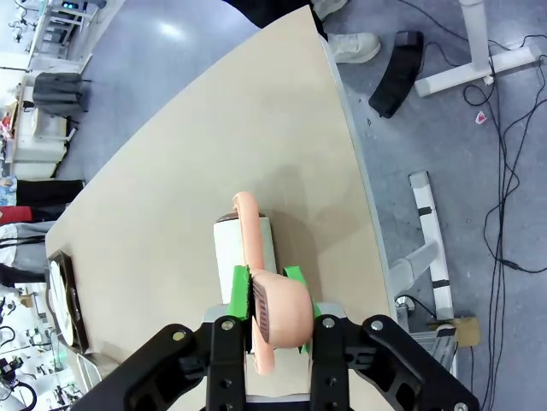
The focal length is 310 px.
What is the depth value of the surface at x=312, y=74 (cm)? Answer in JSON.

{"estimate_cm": 23.3}

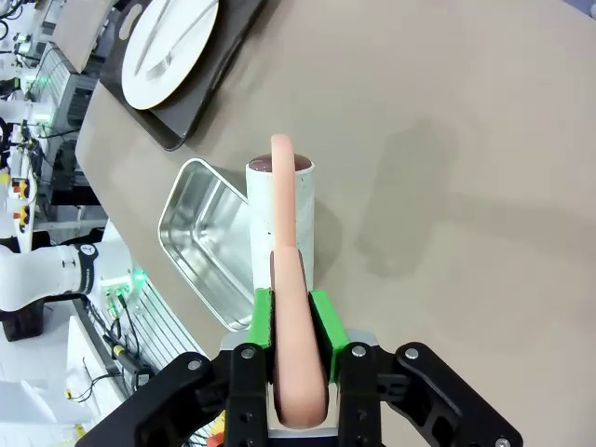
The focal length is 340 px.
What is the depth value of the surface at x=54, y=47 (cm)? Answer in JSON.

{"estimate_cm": 148.0}

